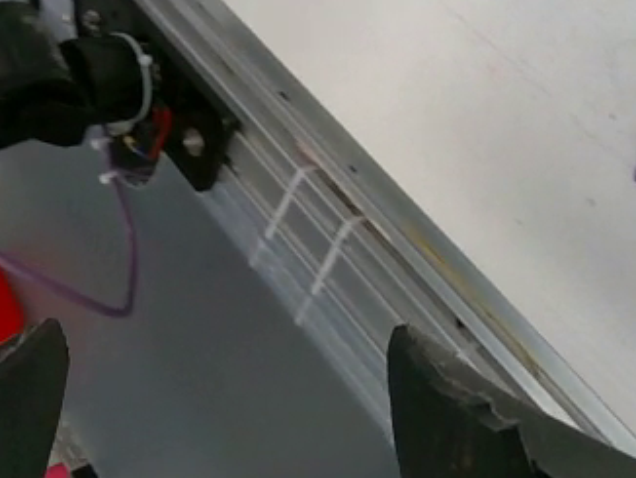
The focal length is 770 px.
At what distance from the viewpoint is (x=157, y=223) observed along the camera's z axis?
0.619 meters

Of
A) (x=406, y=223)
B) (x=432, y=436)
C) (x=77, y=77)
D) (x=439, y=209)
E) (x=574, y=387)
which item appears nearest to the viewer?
(x=432, y=436)

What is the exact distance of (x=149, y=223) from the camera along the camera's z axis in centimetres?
62.9

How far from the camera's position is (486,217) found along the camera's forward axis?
39.0cm

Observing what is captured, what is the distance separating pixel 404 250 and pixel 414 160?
0.184ft

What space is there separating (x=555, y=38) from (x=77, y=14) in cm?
42.0

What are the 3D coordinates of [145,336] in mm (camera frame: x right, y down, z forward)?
(-155, 88, 677)

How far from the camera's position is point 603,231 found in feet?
1.141

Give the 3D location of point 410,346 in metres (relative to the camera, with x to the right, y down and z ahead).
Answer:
(0.015, 0.018, 0.130)

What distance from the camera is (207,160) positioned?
53.5 cm

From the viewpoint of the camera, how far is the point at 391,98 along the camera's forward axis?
41.4cm

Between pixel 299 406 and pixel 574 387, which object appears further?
pixel 299 406

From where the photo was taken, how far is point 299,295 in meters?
0.511

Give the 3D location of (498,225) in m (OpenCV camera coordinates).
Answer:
(0.089, -0.007, 0.386)

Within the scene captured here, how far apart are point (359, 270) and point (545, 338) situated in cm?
12.4

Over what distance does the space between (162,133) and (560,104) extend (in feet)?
1.007

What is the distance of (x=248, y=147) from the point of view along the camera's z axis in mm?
515

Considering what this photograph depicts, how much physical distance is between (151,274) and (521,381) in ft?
1.147

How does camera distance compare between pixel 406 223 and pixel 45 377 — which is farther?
pixel 406 223

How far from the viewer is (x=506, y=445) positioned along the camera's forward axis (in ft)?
0.288

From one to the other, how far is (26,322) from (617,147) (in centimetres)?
72.3

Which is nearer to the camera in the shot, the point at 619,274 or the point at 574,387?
the point at 619,274

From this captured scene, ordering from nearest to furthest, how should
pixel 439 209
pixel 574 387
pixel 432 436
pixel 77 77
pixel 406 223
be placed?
1. pixel 432 436
2. pixel 574 387
3. pixel 439 209
4. pixel 406 223
5. pixel 77 77
